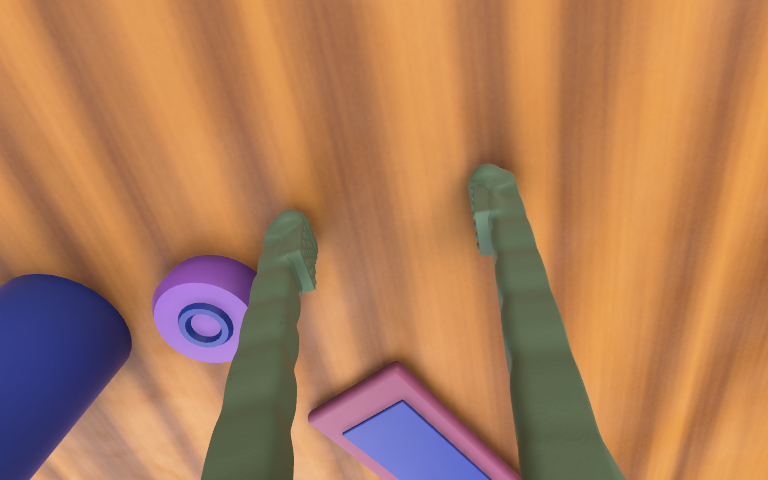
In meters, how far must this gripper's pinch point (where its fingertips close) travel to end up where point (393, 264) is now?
0.029

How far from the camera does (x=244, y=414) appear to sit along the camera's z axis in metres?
0.078

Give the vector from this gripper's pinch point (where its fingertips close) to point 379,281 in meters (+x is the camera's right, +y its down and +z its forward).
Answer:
(-0.005, 0.032, 0.021)

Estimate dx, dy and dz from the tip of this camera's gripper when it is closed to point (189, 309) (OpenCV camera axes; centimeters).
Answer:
(-9.1, 4.3, 0.3)

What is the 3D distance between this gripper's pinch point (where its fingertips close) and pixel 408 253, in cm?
2.4

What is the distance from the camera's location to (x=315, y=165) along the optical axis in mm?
167

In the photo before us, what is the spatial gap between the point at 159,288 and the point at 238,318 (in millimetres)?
38

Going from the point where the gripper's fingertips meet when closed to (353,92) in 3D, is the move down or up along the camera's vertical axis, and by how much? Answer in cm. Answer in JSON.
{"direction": "up", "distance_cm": 4.7}

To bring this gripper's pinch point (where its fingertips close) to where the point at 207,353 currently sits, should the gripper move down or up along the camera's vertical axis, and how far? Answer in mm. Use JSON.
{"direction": "down", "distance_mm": 68}

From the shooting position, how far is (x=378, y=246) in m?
0.185

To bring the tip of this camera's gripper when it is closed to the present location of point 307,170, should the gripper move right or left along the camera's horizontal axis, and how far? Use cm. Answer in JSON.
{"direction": "left", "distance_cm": 3.6}

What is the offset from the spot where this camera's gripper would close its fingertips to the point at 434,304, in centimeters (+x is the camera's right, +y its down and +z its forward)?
(2.3, 4.5, 2.7)

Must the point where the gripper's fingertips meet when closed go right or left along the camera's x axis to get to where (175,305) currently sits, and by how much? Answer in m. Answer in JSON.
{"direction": "left", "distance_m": 0.098}

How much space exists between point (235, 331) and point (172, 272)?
0.040 m

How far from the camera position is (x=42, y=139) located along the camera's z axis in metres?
0.162

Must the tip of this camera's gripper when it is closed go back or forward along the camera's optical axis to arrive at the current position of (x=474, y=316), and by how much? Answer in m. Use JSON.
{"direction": "forward", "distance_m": 0.030}

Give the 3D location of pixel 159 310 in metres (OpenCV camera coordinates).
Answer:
(-0.104, 0.033, 0.180)

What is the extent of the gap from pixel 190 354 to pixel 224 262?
2.01 inches

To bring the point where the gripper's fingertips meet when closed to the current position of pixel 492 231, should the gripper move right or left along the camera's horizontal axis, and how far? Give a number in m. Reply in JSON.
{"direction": "right", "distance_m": 0.032}

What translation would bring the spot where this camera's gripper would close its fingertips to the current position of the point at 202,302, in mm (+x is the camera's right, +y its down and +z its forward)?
(-86, 40, 4)
